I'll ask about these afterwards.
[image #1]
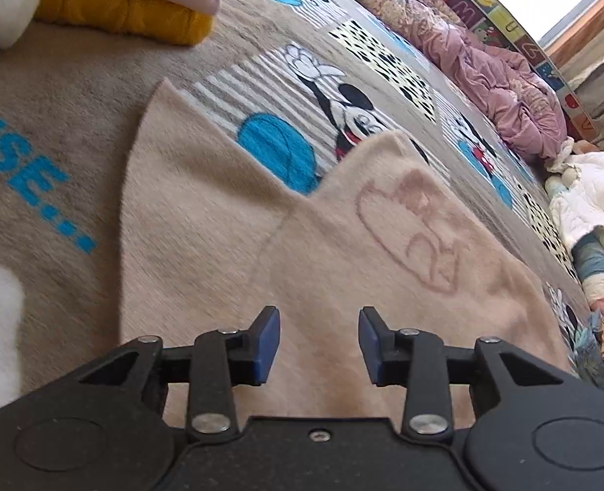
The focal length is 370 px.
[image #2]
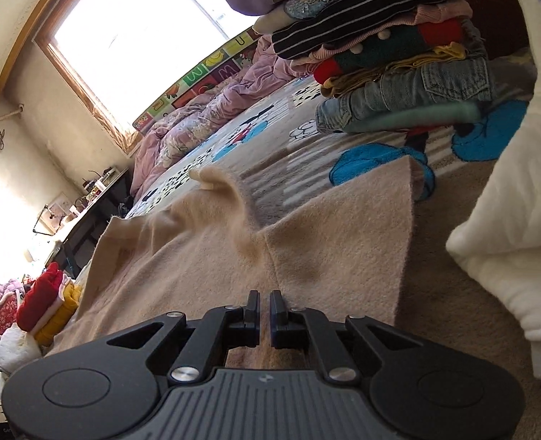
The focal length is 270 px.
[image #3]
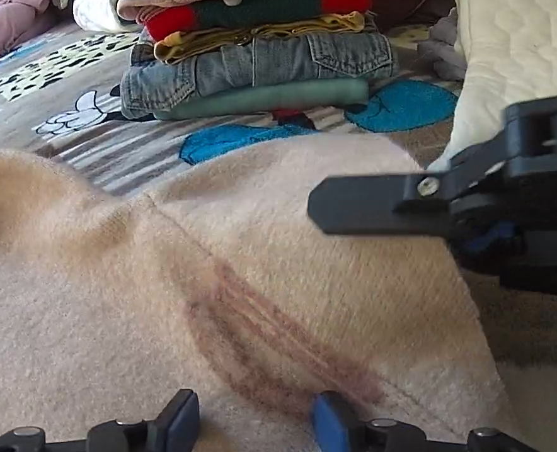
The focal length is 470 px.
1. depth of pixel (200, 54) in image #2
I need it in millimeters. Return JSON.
{"value_mm": 1476}
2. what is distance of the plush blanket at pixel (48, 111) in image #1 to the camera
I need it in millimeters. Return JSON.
{"value_mm": 170}
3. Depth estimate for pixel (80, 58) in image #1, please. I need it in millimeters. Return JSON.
{"value_mm": 207}
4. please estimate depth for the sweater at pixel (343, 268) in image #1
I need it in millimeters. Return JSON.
{"value_mm": 246}
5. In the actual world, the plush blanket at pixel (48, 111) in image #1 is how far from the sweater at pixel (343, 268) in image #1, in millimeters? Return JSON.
{"value_mm": 217}
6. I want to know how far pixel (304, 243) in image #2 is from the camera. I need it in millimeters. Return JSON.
{"value_mm": 178}
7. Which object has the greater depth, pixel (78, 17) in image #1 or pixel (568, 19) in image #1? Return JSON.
{"value": "pixel (568, 19) in image #1"}
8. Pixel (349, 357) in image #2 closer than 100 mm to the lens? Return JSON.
{"value": true}
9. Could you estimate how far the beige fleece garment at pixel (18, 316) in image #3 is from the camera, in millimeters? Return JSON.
{"value_mm": 199}
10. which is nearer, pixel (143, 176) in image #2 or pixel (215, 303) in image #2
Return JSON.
{"value": "pixel (215, 303) in image #2"}
